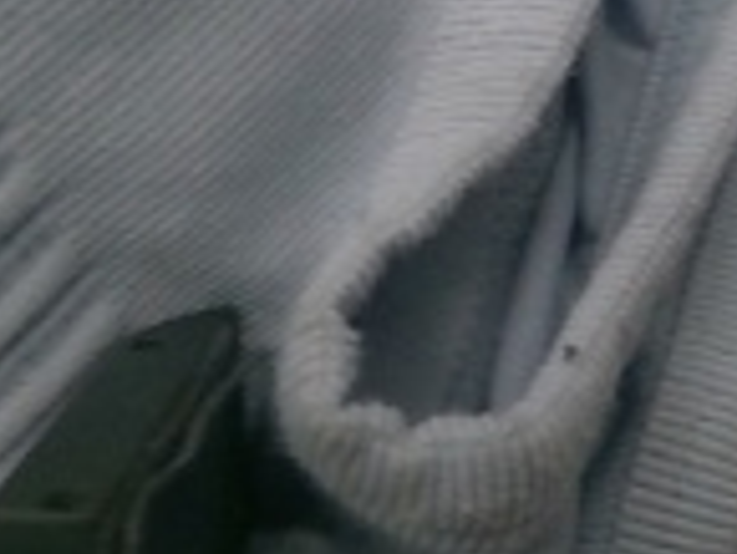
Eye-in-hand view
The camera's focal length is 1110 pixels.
**Question:** Give the depth of the spot at pixel (43, 536) relative to the camera. Use mm.
**Answer:** 68mm

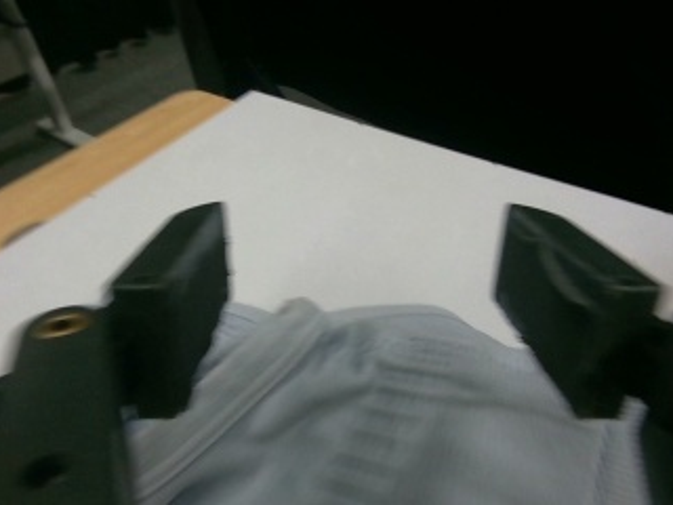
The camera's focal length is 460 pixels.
**Question:** Give the depth of the spot at pixel (581, 333) relative to the camera. Use mm.
**Answer:** 75mm

